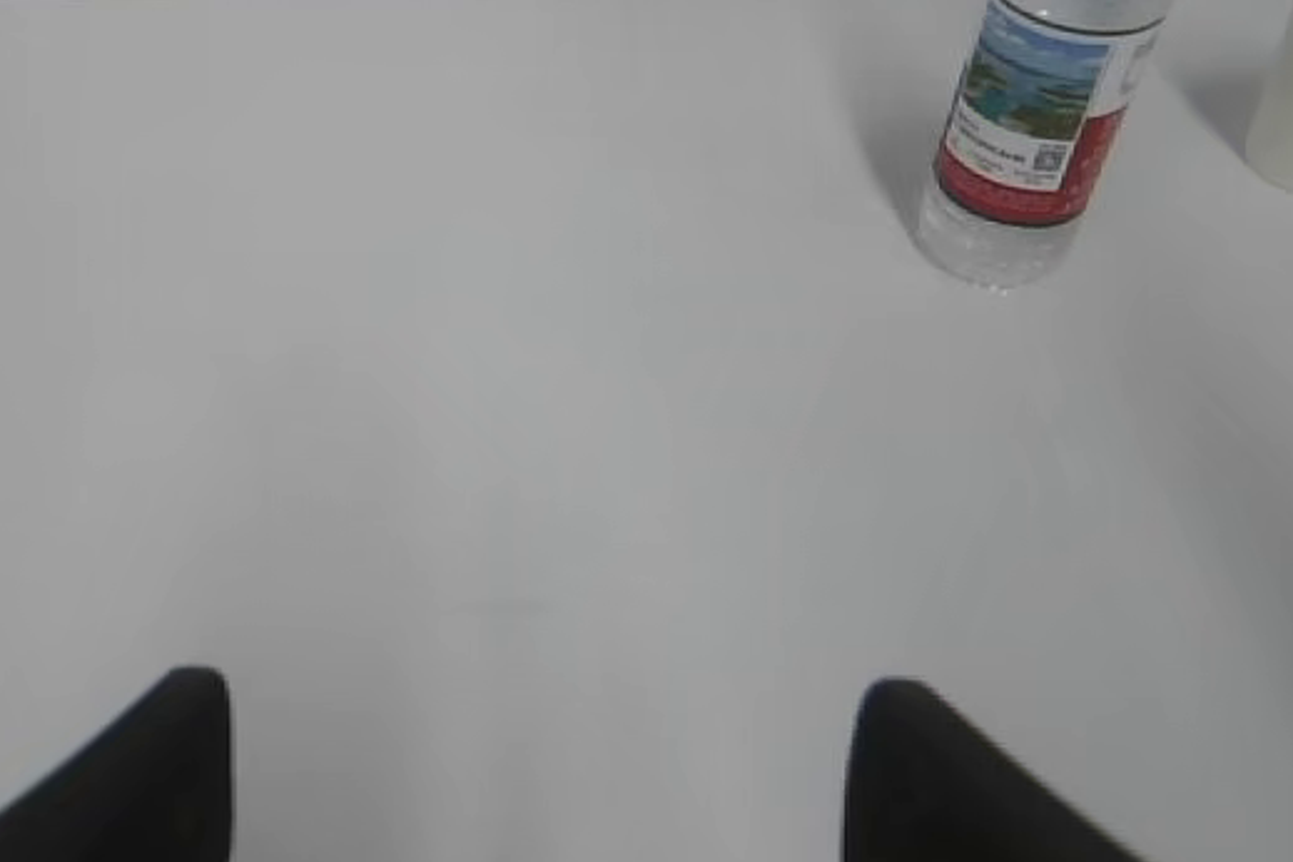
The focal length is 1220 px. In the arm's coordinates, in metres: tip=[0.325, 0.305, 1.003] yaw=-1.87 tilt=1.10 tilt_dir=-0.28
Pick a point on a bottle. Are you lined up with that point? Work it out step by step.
Bottle: pixel (1040, 90)
Where the gripper would land if it went straight down: below the picture
Gap right in the picture ~ 0.168 m
Gap up in the picture ~ 0.320 m
Picture right, in the arm's axes = (cos(yaw), sin(yaw)) = (cos(-1.87), sin(-1.87)) = (-0.295, -0.956)
Picture up, in the arm's axes = (-sin(yaw), cos(yaw)) = (0.956, -0.295)
Move = gap right * picture right + gap up * picture up = 0.168 * (-0.295, -0.956) + 0.320 * (0.956, -0.295) = (0.256, -0.255) m
New position = tip + move = (0.325, 0.305) + (0.256, -0.255) = (0.581, 0.050) m
Length of the move = sqrt(0.256**2 + (-0.255)**2) = 0.361 m
Lined up (within 0.02 m)? 0.361 >= 0.02, so no
